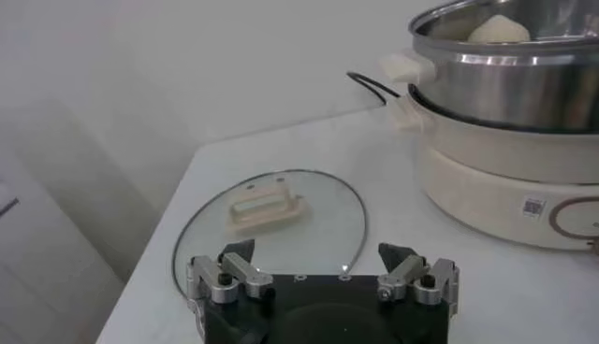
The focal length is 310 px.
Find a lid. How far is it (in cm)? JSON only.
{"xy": [296, 209], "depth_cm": 42.6}
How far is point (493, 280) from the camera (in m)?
0.32
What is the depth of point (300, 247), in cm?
40.5
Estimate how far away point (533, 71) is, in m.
0.24
